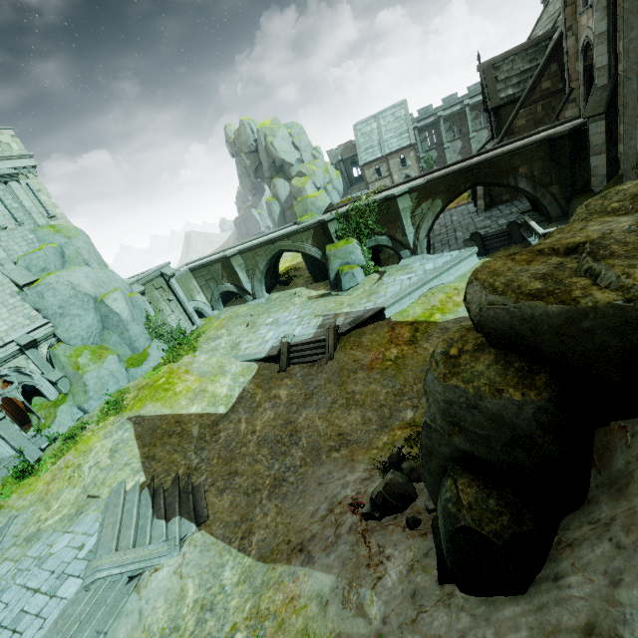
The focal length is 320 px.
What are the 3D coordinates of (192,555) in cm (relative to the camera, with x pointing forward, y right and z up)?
(1010, -399, -750)

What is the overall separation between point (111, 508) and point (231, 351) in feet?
35.2

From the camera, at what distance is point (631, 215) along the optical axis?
373cm

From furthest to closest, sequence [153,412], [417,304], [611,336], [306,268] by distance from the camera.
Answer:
[306,268]
[417,304]
[153,412]
[611,336]

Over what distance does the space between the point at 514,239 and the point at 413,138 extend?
33967 millimetres

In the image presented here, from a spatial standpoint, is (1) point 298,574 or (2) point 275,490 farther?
(2) point 275,490

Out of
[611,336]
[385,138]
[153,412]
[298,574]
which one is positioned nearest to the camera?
[611,336]

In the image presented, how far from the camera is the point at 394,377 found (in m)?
14.6

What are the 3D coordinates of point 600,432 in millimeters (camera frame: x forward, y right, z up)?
(3574, 3155, -1268)

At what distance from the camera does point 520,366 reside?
3607 millimetres

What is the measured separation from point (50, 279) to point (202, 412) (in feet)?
39.3

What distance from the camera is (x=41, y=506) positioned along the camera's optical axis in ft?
46.4

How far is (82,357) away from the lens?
62.6 feet

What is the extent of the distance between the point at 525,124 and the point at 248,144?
4714 centimetres

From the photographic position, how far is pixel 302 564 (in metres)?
7.95

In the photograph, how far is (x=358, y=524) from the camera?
8086mm

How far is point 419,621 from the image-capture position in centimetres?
468

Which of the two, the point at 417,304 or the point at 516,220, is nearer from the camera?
the point at 417,304

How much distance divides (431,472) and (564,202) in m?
21.5

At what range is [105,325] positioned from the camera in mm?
20359

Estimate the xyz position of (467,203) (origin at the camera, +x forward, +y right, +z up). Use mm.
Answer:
(31047, 14408, 11206)

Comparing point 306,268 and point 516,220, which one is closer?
point 516,220

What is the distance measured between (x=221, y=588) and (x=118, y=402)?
13.2 meters
